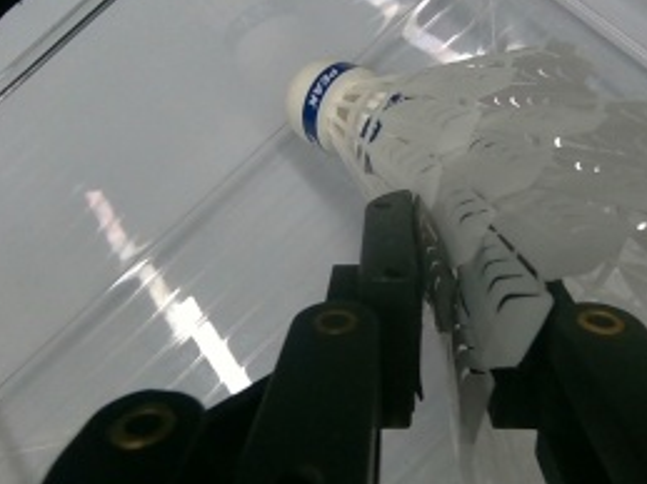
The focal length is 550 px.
how far away is pixel 63,150 from the camera in this shot -> around 0.209 metres
Guess how far pixel 368,170 is from the lens. -> around 0.131 metres
Find the distance between pixel 226,248 and pixel 63,150. -> around 0.078 metres
